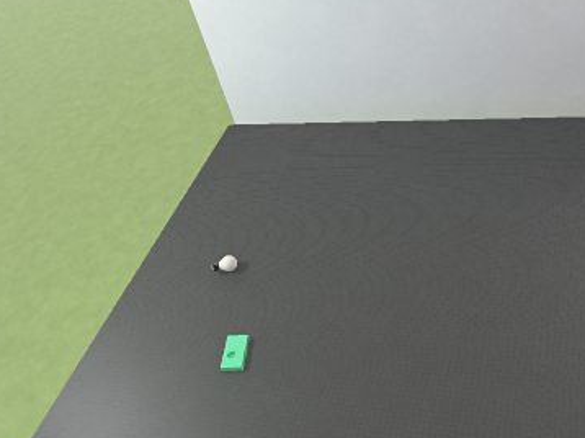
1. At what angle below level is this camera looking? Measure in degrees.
39
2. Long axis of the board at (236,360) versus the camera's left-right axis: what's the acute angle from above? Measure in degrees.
83
